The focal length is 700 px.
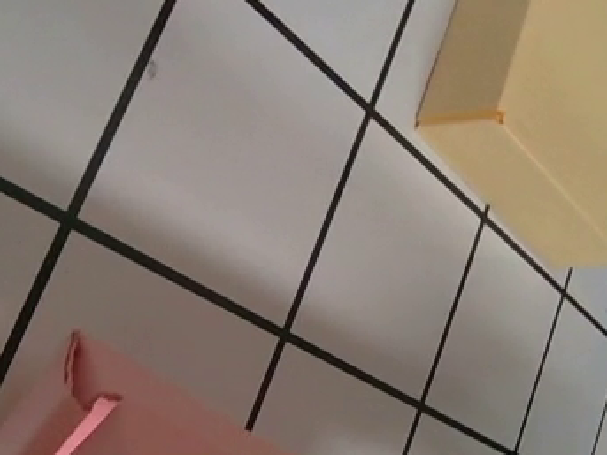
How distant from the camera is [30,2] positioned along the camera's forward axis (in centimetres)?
19.6

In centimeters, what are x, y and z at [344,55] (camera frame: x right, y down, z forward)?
(1.6, -6.8, 28.5)

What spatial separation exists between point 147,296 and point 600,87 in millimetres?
244

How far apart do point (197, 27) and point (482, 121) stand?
0.410ft

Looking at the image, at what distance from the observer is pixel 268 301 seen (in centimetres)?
26.3

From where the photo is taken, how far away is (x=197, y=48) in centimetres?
23.6

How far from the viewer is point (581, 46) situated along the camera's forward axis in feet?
1.090

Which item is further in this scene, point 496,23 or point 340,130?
point 496,23

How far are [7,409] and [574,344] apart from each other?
35.0 centimetres

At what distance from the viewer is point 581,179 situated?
0.340 meters

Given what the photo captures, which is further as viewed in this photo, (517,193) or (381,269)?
(517,193)

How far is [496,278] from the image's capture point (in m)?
0.373

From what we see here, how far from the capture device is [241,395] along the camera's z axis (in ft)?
0.840

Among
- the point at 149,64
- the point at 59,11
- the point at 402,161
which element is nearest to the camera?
the point at 59,11

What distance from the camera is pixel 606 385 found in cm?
47.4

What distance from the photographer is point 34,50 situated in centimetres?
19.7

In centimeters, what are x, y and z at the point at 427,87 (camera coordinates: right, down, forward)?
(5.5, -6.2, 32.2)

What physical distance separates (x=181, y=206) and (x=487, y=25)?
16.4 centimetres

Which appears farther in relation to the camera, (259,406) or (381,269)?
(381,269)

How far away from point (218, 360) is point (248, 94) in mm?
95

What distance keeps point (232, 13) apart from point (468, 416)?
234 millimetres

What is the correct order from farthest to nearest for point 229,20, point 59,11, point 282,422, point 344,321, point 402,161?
point 402,161 → point 344,321 → point 282,422 → point 229,20 → point 59,11

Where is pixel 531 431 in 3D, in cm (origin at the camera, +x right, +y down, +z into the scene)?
(13.2, 11.8, 40.8)
